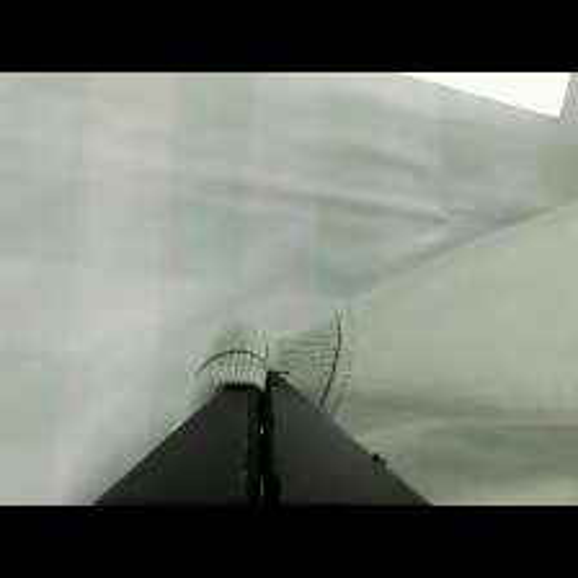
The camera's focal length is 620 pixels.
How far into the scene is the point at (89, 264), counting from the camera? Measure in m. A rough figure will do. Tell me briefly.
The point at (89, 264) sits about 0.28 metres away.
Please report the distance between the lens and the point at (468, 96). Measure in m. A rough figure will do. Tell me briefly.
It's about 0.38 metres away.
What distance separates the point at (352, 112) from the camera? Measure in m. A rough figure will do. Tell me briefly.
Somewhere near 0.34 metres.
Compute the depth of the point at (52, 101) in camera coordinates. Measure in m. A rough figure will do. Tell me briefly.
Approximately 0.28 metres.
